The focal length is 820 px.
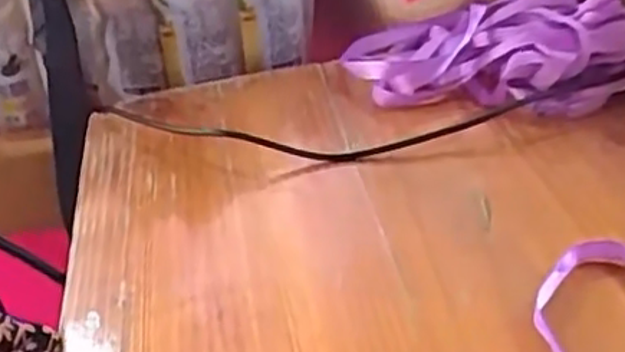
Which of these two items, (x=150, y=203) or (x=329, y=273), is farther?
(x=150, y=203)

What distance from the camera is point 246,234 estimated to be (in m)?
0.381

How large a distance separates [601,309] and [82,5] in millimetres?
383

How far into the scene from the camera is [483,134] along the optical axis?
1.417ft

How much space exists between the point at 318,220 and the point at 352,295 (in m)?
0.061

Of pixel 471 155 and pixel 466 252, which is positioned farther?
pixel 471 155

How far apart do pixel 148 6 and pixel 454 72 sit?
8.37 inches

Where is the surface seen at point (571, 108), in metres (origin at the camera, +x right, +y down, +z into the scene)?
(0.138, -0.036, 0.439)

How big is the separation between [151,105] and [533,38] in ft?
0.770

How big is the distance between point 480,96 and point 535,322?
189mm

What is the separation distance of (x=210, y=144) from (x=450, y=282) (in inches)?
6.39

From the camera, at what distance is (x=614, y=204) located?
379mm

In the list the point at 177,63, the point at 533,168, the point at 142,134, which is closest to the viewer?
the point at 533,168

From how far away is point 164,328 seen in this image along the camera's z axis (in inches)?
13.24

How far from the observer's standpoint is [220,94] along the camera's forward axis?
514 millimetres

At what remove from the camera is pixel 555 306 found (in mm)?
327

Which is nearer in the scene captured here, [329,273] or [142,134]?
[329,273]

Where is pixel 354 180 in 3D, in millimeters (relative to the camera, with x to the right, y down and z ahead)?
(21, 2, 408)

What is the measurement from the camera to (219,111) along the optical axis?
51.0cm

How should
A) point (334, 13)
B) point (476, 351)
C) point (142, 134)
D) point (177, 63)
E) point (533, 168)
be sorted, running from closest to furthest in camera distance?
point (476, 351)
point (533, 168)
point (142, 134)
point (177, 63)
point (334, 13)

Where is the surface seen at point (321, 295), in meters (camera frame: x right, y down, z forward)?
(0.003, 0.048, 0.335)

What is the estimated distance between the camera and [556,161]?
16.58 inches

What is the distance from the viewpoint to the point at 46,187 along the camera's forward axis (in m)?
0.549
